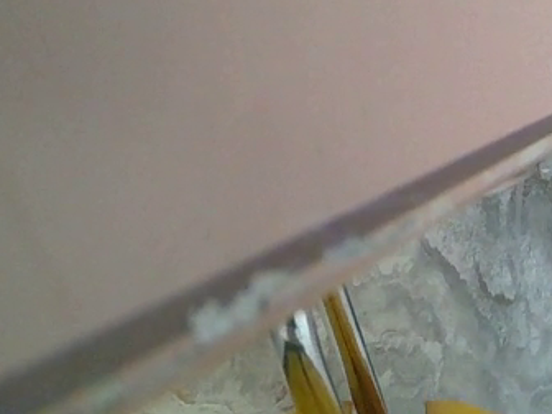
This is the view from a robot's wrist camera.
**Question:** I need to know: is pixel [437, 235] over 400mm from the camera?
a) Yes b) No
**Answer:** b

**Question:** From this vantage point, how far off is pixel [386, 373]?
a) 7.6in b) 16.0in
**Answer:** a

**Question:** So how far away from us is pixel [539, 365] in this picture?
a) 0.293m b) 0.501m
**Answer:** a

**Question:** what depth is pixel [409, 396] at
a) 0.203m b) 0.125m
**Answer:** a

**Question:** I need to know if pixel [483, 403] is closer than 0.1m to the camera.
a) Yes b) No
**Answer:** b

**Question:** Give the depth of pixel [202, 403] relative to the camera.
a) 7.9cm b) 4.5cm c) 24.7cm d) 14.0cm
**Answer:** d

